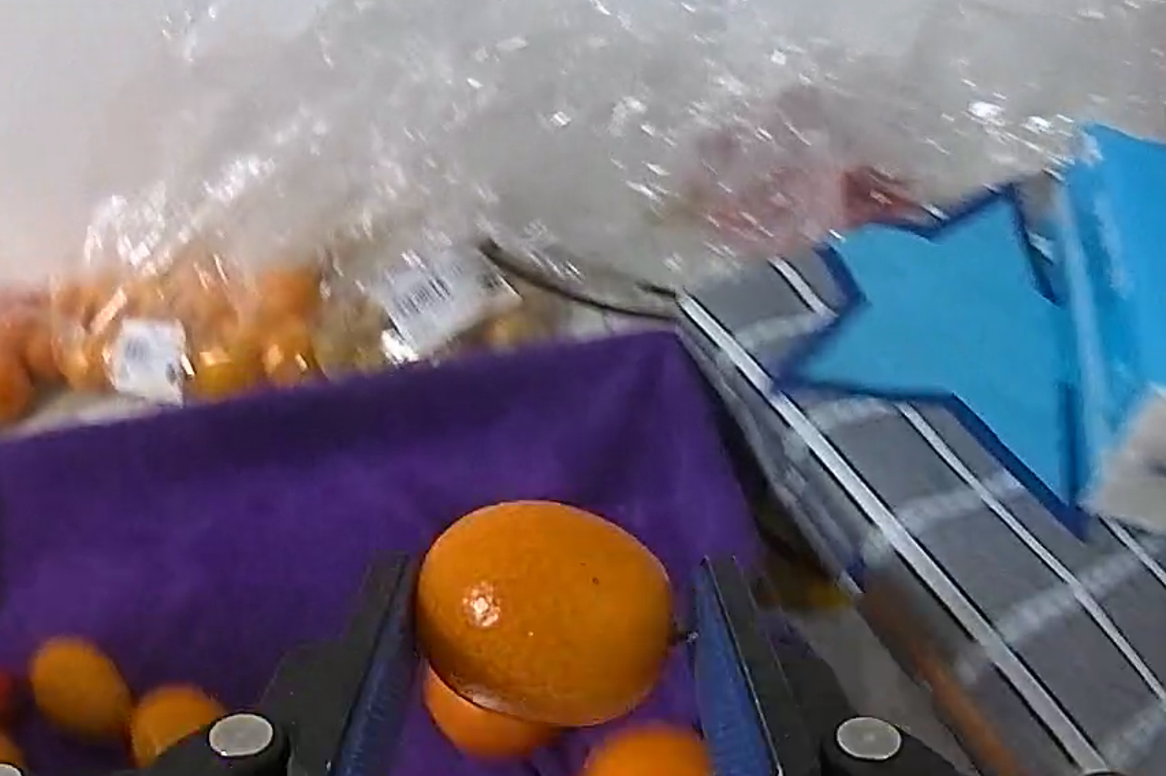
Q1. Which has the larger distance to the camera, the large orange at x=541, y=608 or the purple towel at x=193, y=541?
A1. The purple towel.

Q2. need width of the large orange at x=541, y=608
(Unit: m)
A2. 0.034 m.

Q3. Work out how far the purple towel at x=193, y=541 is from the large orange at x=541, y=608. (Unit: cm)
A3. 26.5 cm.

